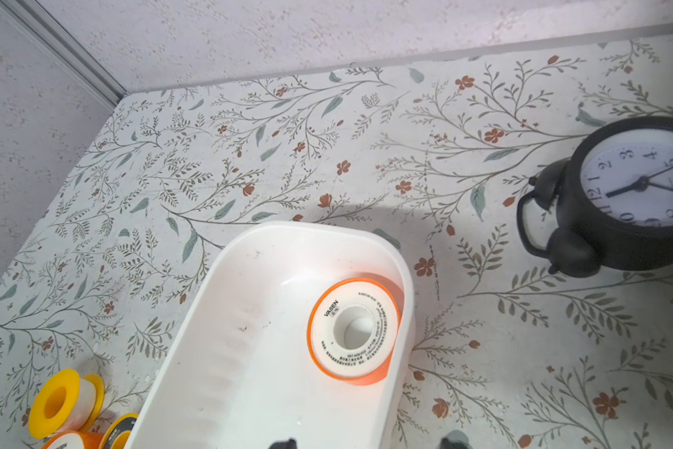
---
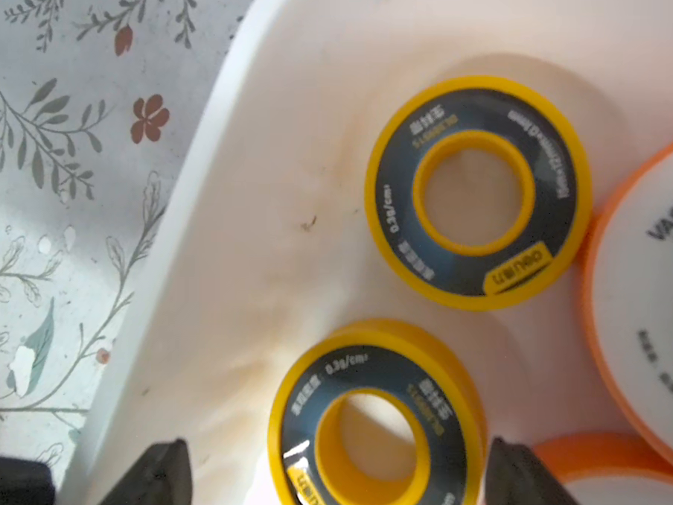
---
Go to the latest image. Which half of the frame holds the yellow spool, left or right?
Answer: right
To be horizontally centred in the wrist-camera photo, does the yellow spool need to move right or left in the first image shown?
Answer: right
